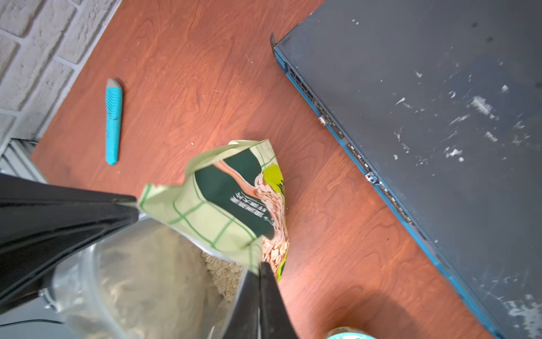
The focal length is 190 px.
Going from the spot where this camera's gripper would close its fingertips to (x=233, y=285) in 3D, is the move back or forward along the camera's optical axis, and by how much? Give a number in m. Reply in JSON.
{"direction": "back", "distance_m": 0.019}

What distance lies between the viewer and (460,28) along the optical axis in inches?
9.00

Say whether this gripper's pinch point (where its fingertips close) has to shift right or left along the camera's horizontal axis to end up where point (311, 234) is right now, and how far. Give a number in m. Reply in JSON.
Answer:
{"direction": "right", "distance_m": 0.076}

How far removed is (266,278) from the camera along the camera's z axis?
0.232 feet

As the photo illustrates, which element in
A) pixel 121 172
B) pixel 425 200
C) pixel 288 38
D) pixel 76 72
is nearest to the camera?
pixel 425 200

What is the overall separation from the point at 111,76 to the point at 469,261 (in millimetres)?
635

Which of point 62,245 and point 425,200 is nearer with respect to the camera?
point 62,245

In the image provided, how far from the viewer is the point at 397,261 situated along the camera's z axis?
265 millimetres

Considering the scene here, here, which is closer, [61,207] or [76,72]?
[61,207]

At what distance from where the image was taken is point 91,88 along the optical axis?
404 mm

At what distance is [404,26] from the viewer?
0.793 ft

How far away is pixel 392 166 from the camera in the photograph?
23.6 centimetres

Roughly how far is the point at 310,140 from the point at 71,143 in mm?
495

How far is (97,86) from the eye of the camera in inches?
15.77

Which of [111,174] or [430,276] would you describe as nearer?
[430,276]

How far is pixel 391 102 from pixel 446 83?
2.45 inches

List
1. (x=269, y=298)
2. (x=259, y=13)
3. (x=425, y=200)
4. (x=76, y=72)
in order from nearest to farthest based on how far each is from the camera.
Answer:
(x=269, y=298), (x=425, y=200), (x=259, y=13), (x=76, y=72)

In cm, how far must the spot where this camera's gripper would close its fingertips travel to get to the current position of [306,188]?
21.4

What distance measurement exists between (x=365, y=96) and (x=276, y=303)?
0.26m

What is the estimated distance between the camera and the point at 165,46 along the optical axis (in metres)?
0.37

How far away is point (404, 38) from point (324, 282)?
0.33 metres

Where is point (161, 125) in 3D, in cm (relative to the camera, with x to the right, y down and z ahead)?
(-18.9, -7.3, 36.0)

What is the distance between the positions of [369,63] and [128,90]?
43.1 cm

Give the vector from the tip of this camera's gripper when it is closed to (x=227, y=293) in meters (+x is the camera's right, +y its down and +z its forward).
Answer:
(-0.040, 0.084, 0.120)

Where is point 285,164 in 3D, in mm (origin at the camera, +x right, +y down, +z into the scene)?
(39, -3, 306)

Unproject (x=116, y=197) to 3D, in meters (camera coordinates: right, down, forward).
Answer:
(-0.081, 0.016, 0.107)

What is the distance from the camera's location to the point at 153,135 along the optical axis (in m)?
0.36
